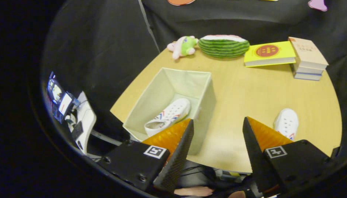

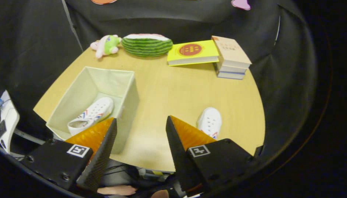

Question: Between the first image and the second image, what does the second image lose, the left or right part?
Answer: Left.

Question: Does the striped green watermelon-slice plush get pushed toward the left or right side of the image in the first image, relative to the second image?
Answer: Right.

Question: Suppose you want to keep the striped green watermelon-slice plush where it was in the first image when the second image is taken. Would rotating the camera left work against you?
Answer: No.

